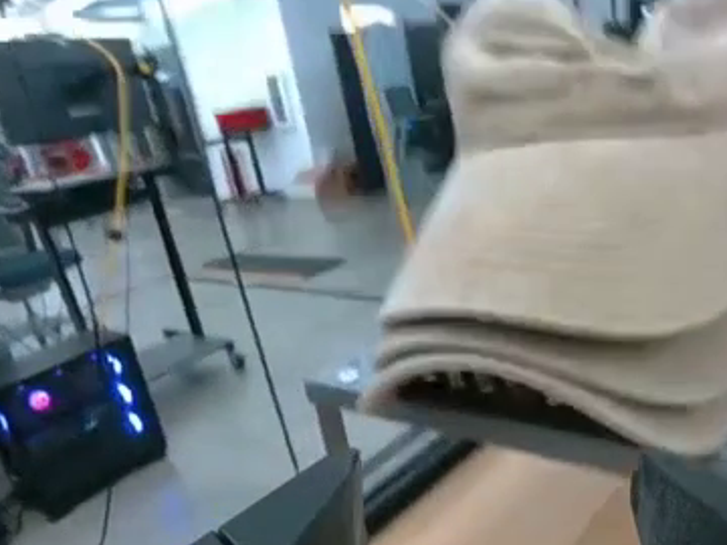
alignment move for the tan hat at pixel (x=610, y=221)?
A) left by 0.041 metres; up by 0.027 metres B) left by 0.041 metres; down by 0.027 metres C) right by 0.041 metres; down by 0.027 metres D) right by 0.041 metres; up by 0.027 metres
D)
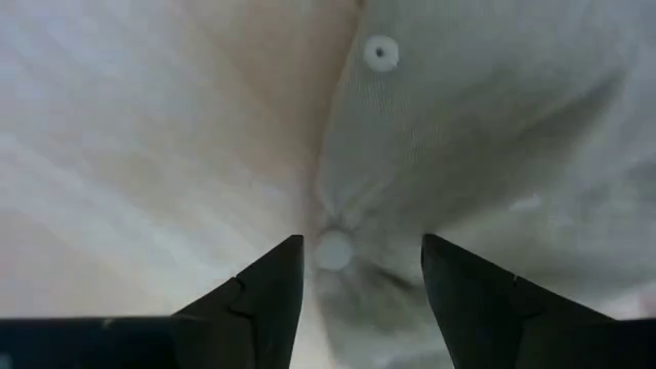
alignment move for the top button at pixel (x=381, y=46)?
A) right by 0.009 metres; up by 0.063 metres B) right by 0.009 metres; down by 0.063 metres
A)
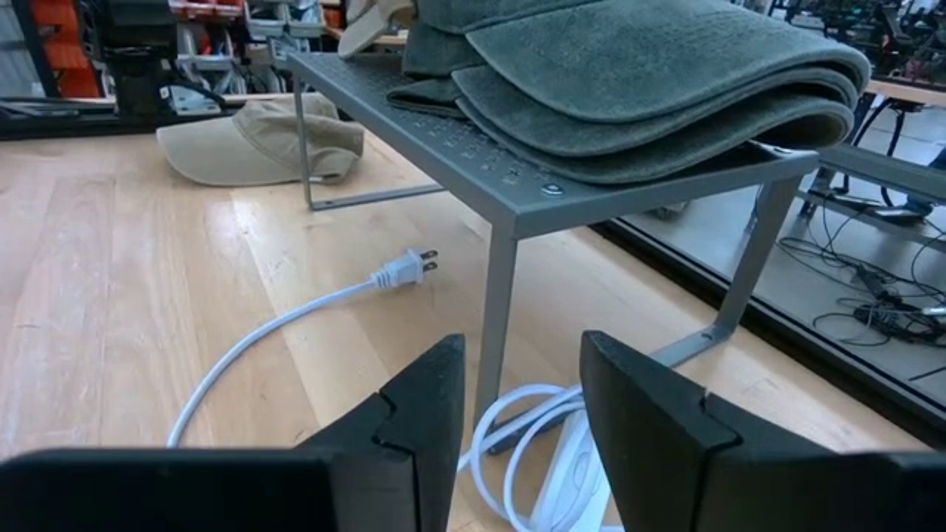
alignment move for the metal rack at pixel (x=534, y=204)?
right by 0.011 metres; up by 0.016 metres
